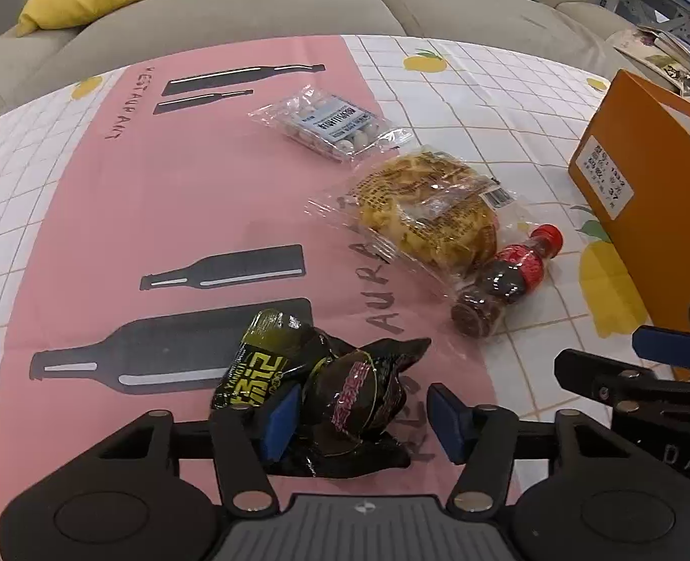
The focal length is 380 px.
- point [642, 134] distance from viewpoint (centimeters): 19.3
- nearest to cam (point [298, 230]|point [331, 366]): point [331, 366]
- camera range to point [94, 109] (centimeters): 32.4
- distance camera to point [547, 166] (centimeters): 29.1
- Euclidean point [642, 134]–point [298, 230] (centimeters): 25.5
- estimated 3D distance, point [62, 353] to point [547, 166] (centimeters): 39.3
- camera distance difference point [224, 223] vs point [62, 353] (centimeters): 5.7
- spatial distance point [224, 223] to point [331, 366] (centimeters): 13.2
